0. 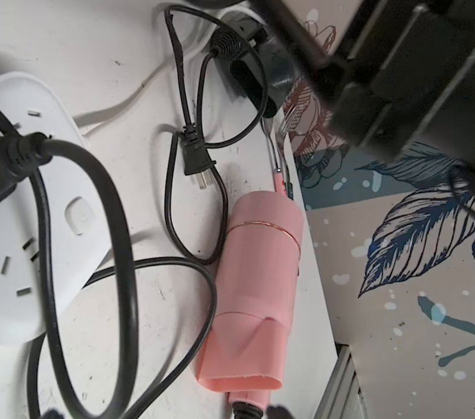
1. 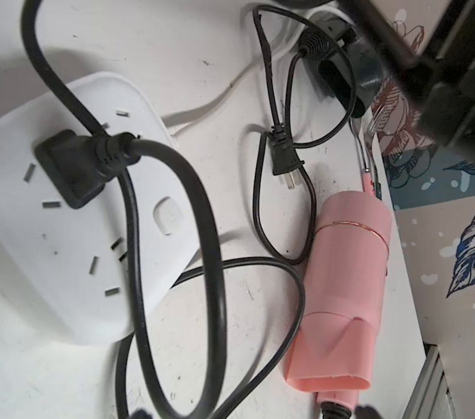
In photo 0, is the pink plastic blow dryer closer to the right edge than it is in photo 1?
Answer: no
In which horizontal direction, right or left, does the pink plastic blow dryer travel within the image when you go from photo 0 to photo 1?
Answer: right
